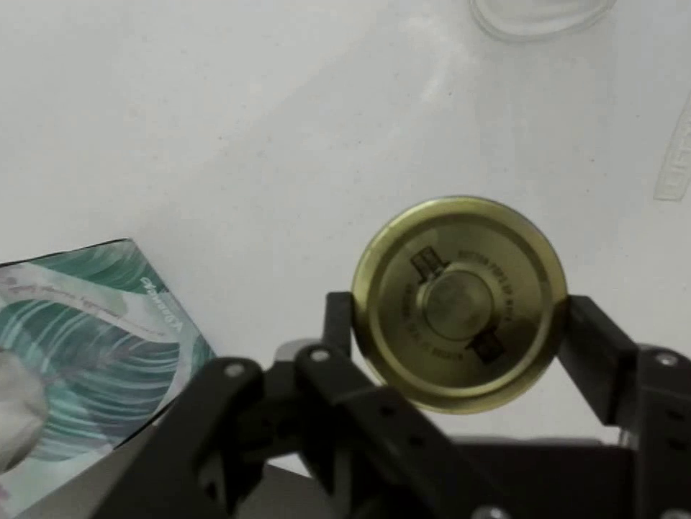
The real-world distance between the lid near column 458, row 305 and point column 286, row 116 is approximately 23cm.
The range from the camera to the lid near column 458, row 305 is 16cm.
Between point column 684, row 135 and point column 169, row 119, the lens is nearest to point column 684, row 135.
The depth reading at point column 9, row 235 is 42cm.
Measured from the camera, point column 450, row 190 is 34cm away.
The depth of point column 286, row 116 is 35cm.
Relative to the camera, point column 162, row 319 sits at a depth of 37cm.
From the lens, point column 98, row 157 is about 39cm away.
